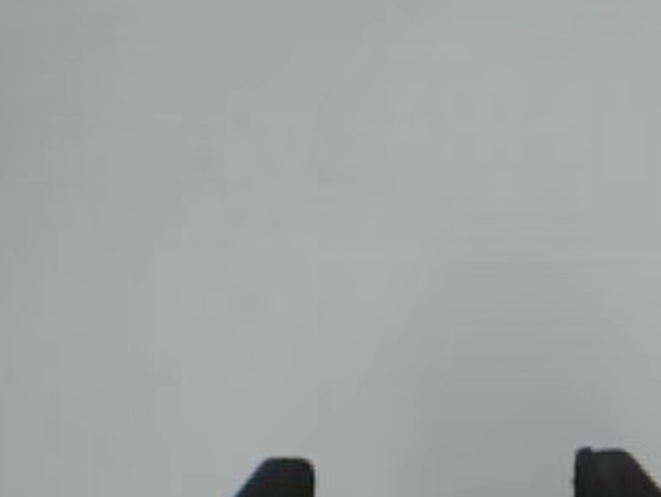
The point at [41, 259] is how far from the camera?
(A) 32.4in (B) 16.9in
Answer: B
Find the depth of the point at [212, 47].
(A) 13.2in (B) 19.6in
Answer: B
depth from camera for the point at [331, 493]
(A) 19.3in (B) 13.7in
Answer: B
